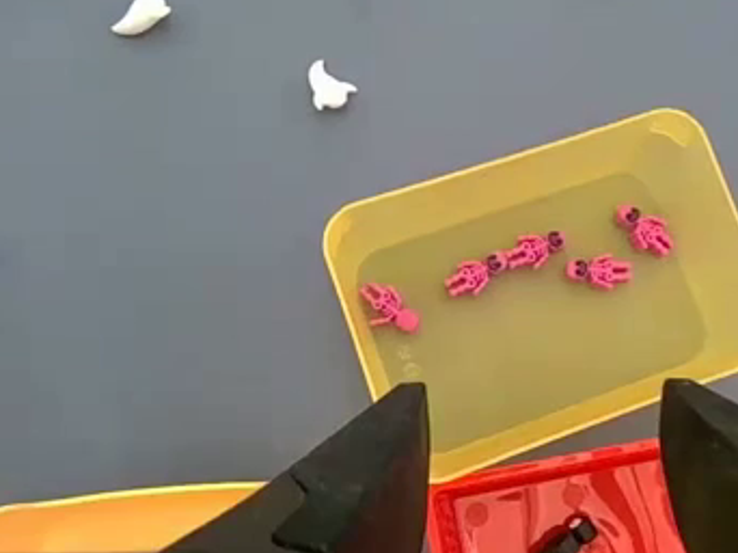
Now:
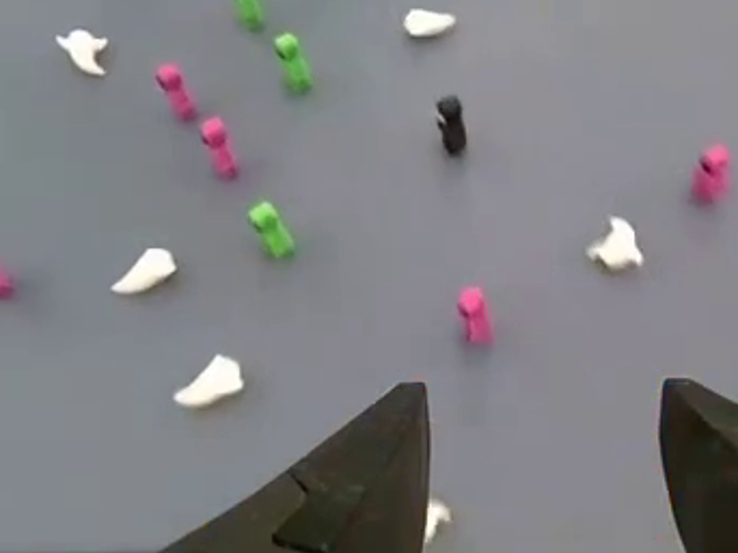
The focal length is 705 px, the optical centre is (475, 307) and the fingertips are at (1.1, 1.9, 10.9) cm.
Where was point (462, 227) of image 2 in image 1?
out of view
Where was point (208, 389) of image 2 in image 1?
[140, 16]
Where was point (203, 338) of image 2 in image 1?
out of view
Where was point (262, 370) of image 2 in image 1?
out of view
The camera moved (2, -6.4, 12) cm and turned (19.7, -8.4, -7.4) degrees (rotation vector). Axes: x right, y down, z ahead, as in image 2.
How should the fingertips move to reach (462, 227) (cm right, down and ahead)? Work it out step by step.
In image 1: out of view, so can't triangulate
Estimated depth ≈ 35.8 cm
Right of the camera = (x − centre x) × depth ÷ focal length = (462 − 475) × 35.8 ÷ 705 = -0.7 cm
Down from the camera = (y − centre y) × depth ÷ focal length = (227 − 307) × 35.8 ÷ 705 = -4.1 cm
From the fingertips = (right, down, depth) − fingertips = (-0.7, -4.1, 35.8) − (1.1, 1.9, 10.9) = (-1.8, -6.0, 24.9) cm
If I closed now, would that point be between the fingertips? no
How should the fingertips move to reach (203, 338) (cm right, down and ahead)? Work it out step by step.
In image 1: out of view, so can't triangulate
Estimated depth ≈ 33.1 cm
Right of the camera = (x − centre x) × depth ÷ focal length = (203 − 475) × 33.1 ÷ 705 = -12.8 cm
Down from the camera = (y − centre y) × depth ÷ focal length = (338 − 307) × 33.1 ÷ 705 = 1.5 cm
From the fingertips = (right, down, depth) − fingertips = (-12.8, 1.5, 33.1) − (1.1, 1.9, 10.9) = (-13.9, -0.4, 22.2) cm
If I closed now, would that point be between the fingertips? no
